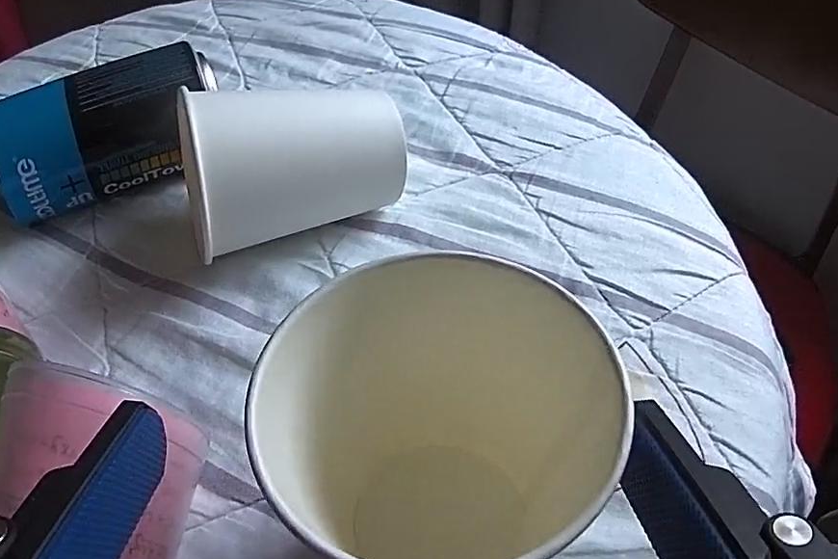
If someone denied that the white paper cup seen at (272, 161) is nearer the camera than the pink translucent plastic tumbler seen at (58, 409), would they be wrong or right? Answer: right
To keep a napkin apart from the white paper cup seen at (272, 161), which side of the photo, right or left, should it be placed on? Answer: right
Using column numbers that increase to the right, is the column of the pink translucent plastic tumbler seen at (58, 409) the bigger number compared with the white paper cup seen at (272, 161)? Answer: no
